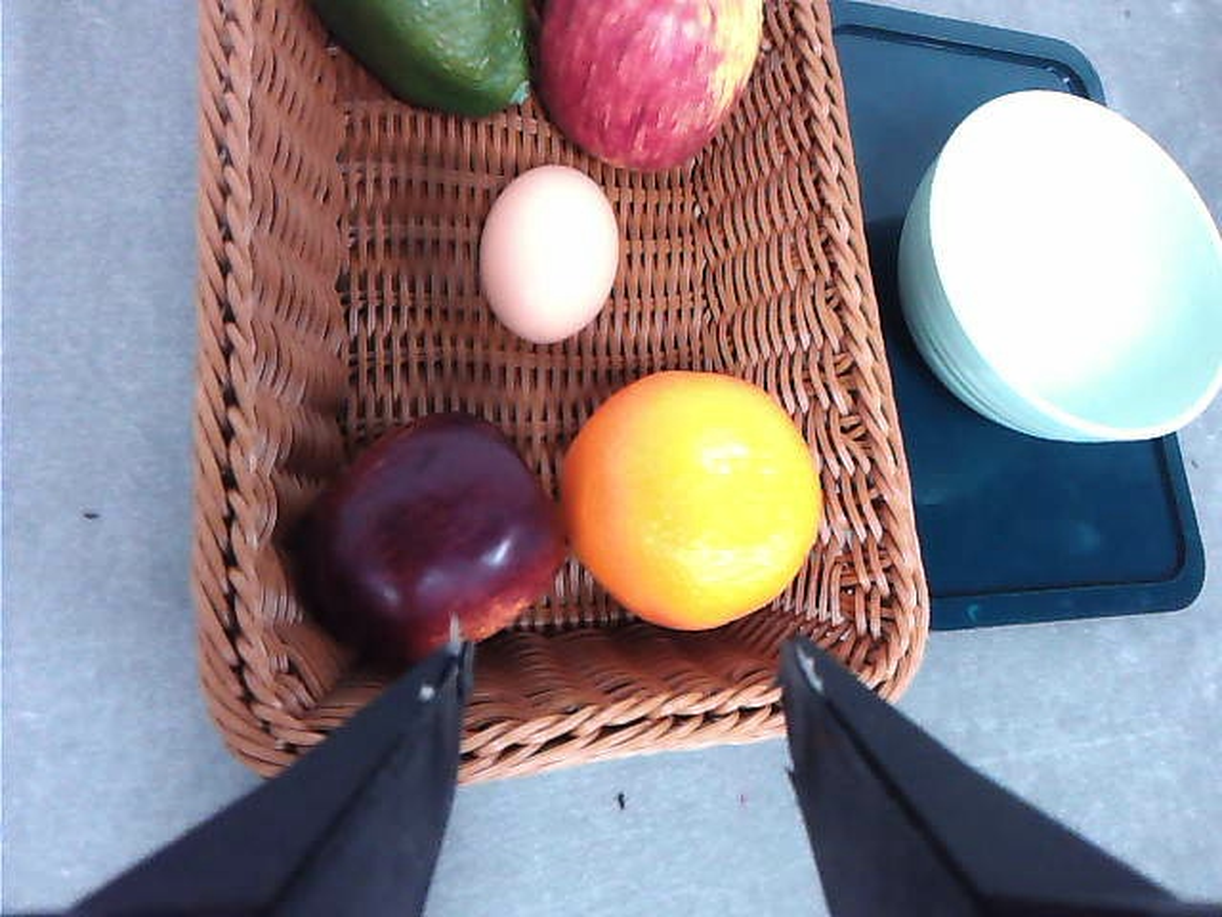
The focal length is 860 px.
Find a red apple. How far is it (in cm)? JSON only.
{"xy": [440, 530], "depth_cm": 21.4}
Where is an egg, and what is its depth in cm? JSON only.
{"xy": [548, 243], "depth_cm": 26.5}
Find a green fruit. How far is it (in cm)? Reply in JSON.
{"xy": [447, 56], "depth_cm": 27.0}
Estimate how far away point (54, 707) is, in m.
0.241
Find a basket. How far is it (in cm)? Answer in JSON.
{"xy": [346, 199], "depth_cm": 28.8}
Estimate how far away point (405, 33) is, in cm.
26.5
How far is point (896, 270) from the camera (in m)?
0.370
